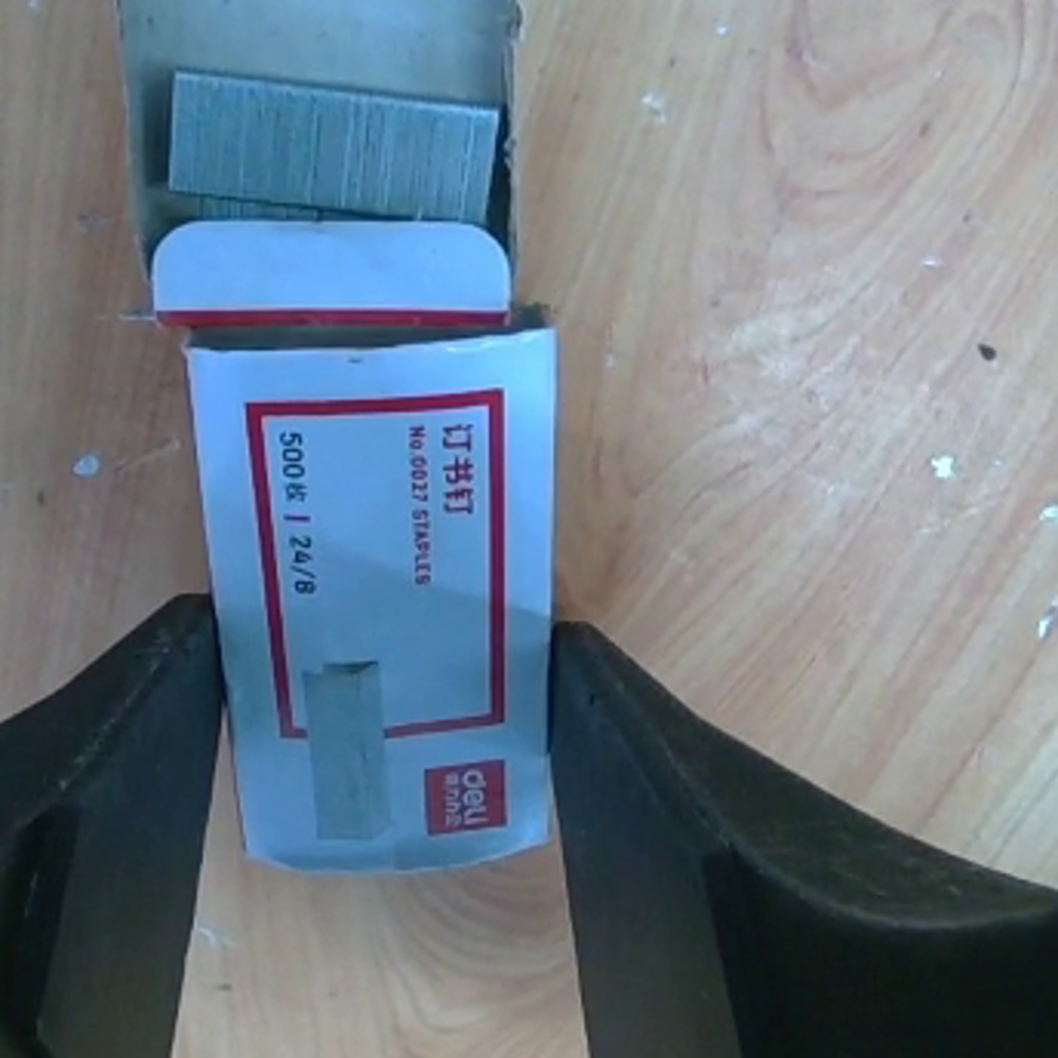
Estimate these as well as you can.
Any idea how wide the tiny silver staple strip at x=250, y=136 is? Measure in mm. -> about 12 millimetres
Which has more distance from the camera: the red label at x=462, y=795 or the tiny silver staple strip at x=250, y=136? -> the red label
How long does the tiny silver staple strip at x=250, y=136 measure from end to end? Measure in mm. -> about 33 millimetres
